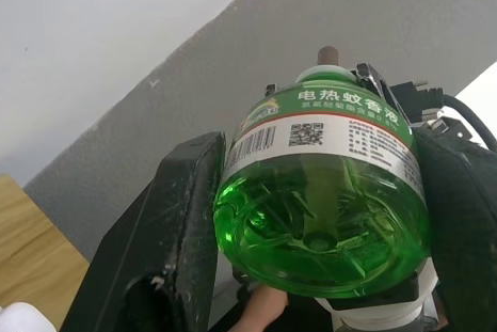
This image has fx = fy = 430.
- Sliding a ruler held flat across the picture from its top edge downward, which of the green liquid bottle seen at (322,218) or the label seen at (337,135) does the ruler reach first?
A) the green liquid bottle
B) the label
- B
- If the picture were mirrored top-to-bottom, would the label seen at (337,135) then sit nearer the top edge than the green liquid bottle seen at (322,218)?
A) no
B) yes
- A
